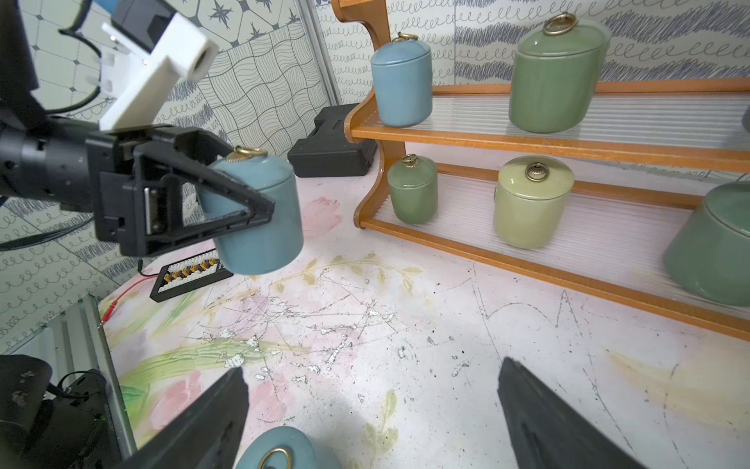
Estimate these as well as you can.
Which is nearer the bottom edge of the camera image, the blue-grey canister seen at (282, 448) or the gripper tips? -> the blue-grey canister seen at (282, 448)
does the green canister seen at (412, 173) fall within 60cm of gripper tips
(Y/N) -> Y
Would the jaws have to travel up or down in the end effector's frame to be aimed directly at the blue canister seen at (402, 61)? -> up
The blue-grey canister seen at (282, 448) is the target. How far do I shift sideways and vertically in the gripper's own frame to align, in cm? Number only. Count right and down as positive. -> -6.9, 14.2
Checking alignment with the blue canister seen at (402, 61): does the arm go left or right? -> right
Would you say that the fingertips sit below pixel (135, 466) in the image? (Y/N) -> N
